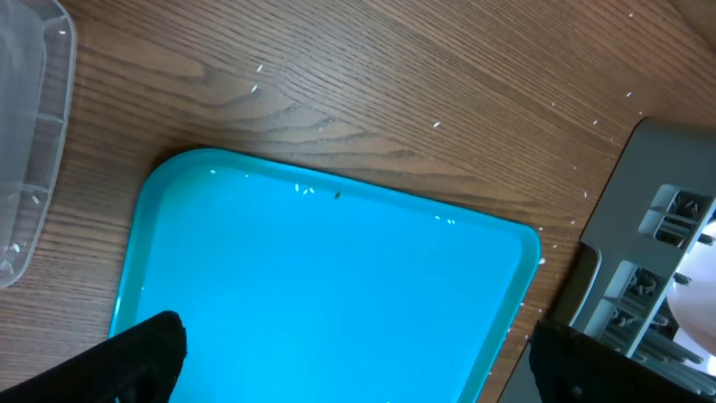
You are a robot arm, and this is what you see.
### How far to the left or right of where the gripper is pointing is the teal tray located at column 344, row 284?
1.5 cm to the left

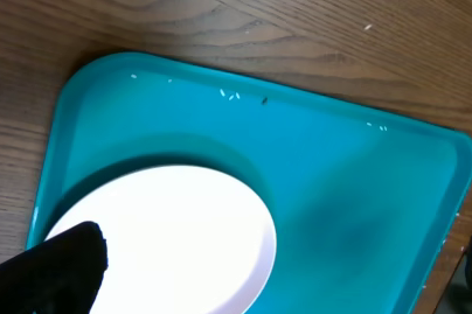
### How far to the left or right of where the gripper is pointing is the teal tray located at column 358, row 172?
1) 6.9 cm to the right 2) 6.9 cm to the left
1

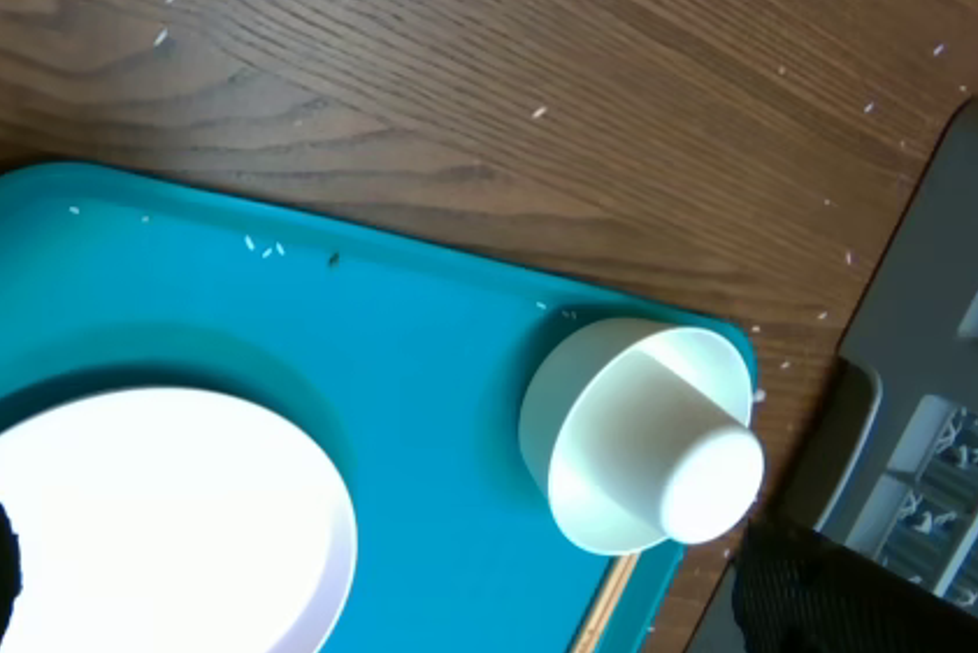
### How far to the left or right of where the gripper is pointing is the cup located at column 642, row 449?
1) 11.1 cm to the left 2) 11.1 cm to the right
2

